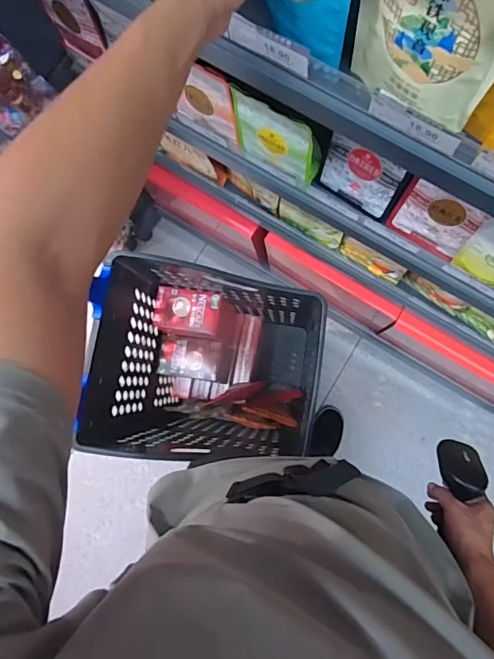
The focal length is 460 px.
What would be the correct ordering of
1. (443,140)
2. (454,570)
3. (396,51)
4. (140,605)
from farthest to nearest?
(454,570) → (443,140) → (396,51) → (140,605)

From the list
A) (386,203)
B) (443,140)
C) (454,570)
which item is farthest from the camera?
(386,203)

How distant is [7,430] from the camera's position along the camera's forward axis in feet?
0.68

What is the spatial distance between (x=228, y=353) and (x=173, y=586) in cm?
102.2

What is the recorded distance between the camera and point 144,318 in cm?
107.9

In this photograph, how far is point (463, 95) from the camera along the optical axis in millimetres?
406

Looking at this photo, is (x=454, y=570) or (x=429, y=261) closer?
(x=454, y=570)

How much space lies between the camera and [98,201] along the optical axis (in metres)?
0.31

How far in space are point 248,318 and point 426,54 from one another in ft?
3.07

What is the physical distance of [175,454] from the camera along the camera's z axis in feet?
3.20

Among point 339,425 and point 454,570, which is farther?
point 339,425

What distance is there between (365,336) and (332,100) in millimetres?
1022

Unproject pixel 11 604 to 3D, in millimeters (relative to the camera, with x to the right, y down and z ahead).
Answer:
(-87, 102, 184)

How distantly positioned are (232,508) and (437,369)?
110.7cm

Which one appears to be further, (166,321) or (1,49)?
(166,321)

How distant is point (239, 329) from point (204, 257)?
0.37 meters

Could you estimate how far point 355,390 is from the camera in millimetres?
1452

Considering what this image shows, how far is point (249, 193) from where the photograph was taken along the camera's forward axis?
39.81 inches

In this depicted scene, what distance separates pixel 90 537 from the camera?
1404 millimetres

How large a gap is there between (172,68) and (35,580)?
1.110ft

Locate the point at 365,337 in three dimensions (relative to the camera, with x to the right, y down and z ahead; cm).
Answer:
(37.7, 2.4, 143.1)

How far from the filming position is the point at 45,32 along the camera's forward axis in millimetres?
783

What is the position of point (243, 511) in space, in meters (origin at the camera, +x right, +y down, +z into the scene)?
(-0.002, 0.167, 0.434)
